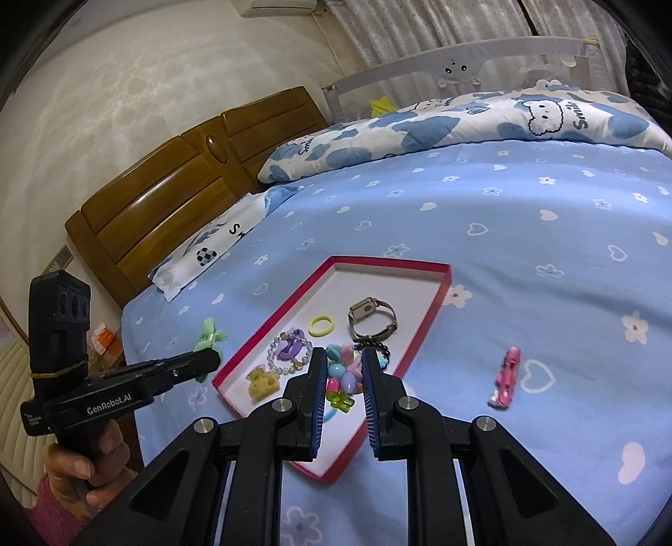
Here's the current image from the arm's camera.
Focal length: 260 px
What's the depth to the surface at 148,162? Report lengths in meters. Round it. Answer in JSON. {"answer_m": 0.88}
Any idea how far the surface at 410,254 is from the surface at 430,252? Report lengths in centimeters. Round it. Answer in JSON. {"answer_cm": 3}
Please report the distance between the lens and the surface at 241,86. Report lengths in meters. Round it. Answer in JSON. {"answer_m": 1.17}
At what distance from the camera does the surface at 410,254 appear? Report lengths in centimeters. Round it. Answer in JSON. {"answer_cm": 40}
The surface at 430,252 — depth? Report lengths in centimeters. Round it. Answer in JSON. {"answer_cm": 38}
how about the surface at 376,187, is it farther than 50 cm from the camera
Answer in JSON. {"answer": true}
